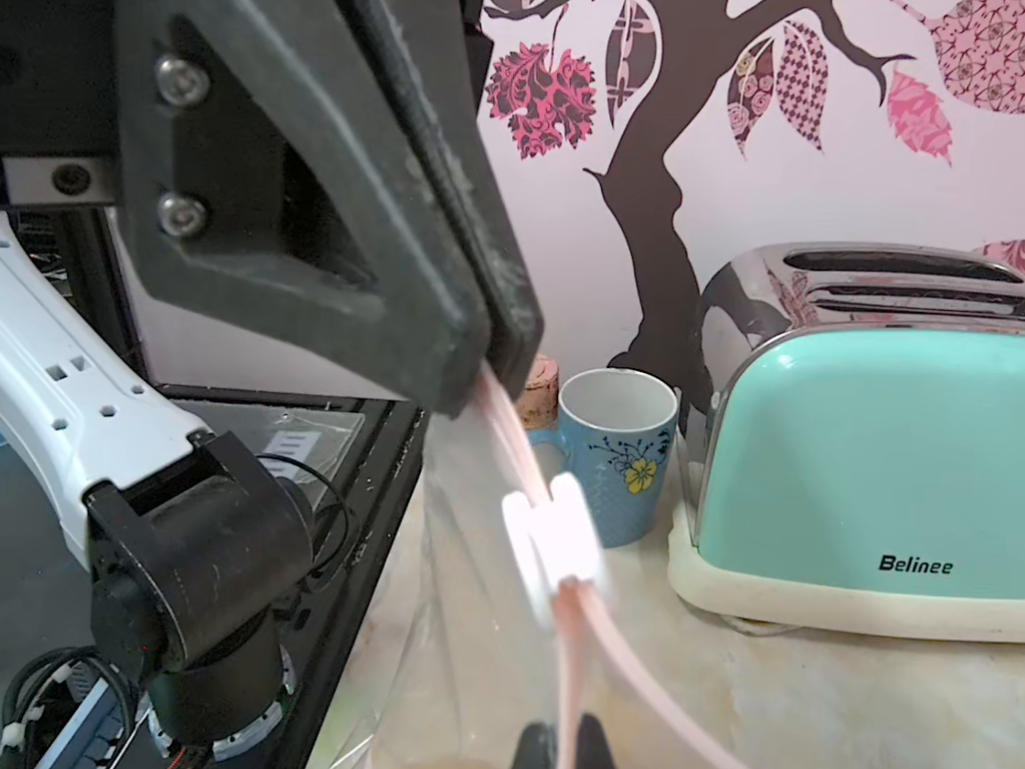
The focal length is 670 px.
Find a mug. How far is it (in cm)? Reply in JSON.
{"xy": [616, 454], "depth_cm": 44.0}
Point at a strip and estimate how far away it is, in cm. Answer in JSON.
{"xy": [562, 734], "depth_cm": 8.6}
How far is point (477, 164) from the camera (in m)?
0.097
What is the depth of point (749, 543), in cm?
41.2
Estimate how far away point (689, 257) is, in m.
0.571
